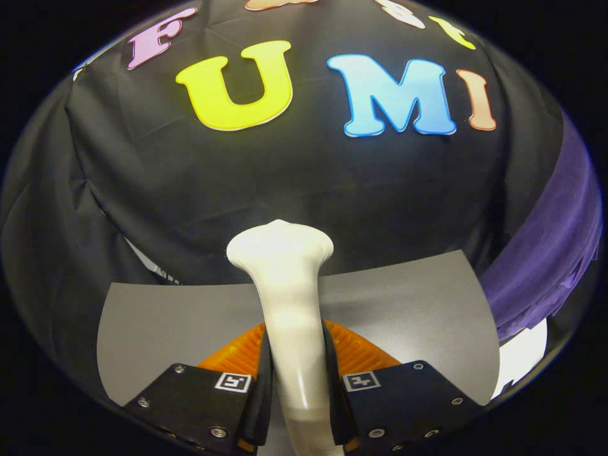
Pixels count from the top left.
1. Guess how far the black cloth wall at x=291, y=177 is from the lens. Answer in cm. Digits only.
57.3
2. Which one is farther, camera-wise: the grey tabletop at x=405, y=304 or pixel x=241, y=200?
pixel x=241, y=200
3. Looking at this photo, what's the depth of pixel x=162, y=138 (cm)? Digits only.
41.7
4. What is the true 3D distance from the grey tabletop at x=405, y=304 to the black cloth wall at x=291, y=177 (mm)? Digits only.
485
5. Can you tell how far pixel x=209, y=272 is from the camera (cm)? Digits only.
72.6
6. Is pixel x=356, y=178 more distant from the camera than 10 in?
Yes
